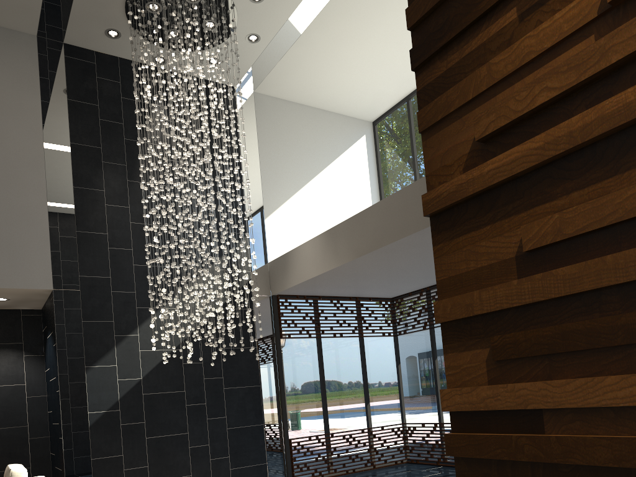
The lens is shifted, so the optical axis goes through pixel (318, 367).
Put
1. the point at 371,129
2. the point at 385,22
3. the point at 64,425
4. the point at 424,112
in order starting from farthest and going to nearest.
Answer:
the point at 371,129 > the point at 385,22 > the point at 64,425 > the point at 424,112

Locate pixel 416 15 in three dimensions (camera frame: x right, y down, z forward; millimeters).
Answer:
(212, -758, 1153)

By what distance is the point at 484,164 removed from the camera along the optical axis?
39.9 inches

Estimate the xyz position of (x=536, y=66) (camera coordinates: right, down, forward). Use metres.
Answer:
(0.38, -0.52, 0.93)

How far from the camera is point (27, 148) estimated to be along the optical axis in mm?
6362

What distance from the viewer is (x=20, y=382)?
724cm

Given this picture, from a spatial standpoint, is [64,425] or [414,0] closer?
[414,0]

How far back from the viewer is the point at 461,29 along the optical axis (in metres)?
1.05

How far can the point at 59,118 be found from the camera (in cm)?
659

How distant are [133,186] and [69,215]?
925mm

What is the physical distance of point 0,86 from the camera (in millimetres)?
6268

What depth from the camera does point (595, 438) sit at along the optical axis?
85 centimetres

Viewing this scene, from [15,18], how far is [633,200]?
25.4 ft

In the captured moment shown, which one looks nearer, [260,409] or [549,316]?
[549,316]

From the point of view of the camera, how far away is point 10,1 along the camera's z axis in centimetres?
597

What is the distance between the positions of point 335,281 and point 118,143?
132 inches

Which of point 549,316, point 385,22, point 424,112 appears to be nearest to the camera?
point 549,316

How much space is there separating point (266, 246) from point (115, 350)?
271 centimetres

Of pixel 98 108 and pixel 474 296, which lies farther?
pixel 98 108

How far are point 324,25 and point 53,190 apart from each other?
3970 millimetres

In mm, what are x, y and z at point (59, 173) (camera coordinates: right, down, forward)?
(-3154, -2360, 6529)

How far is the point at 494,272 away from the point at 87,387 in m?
6.30

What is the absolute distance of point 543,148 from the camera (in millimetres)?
910
